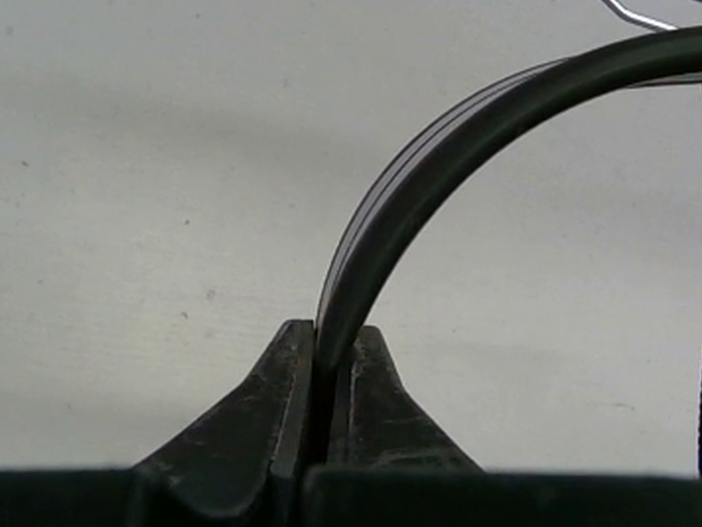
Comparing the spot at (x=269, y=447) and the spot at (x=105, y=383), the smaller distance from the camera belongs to the spot at (x=269, y=447).
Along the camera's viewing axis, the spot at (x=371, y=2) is 551 millimeters out.
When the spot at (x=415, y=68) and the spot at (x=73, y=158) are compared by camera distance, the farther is the spot at (x=415, y=68).
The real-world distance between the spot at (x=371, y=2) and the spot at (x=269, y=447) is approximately 508 millimeters.
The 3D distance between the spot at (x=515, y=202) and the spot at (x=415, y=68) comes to 121 millimeters.
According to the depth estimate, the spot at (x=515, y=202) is 560 millimeters from the camera.
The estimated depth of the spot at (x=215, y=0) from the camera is 504 millimeters.
